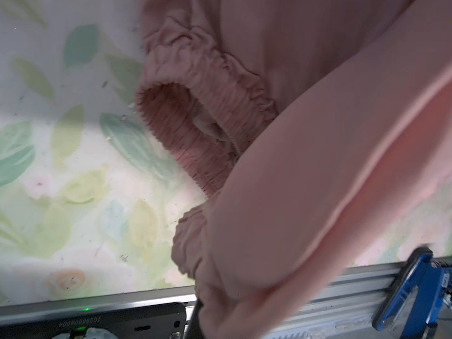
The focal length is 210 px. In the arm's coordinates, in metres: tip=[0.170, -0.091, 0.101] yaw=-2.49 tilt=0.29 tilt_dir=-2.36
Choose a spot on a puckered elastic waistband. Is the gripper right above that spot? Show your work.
Puckered elastic waistband: at (217, 92)
Going straight down, the gripper lands at: (182, 182)
Gap right in the image: about 0.019 m
Gap up in the image: about 0.071 m
Image right, in the arm's axes = (cos(yaw), sin(yaw)) = (cos(-2.49), sin(-2.49)) = (-0.795, -0.606)
Image up, in the arm's axes = (-sin(yaw), cos(yaw)) = (0.606, -0.795)
Move = gap right * image right + gap up * image up = 0.019 * (-0.795, -0.606) + 0.071 * (0.606, -0.795) = (0.028, -0.068) m
Target = tip + move = (0.170, -0.091) + (0.028, -0.068) = (0.198, -0.159) m
Length of the move = sqrt(0.028^2 + (-0.068)^2) = 0.074 m
Lined up (within 0.02 m)? 0.074 >= 0.02, so no
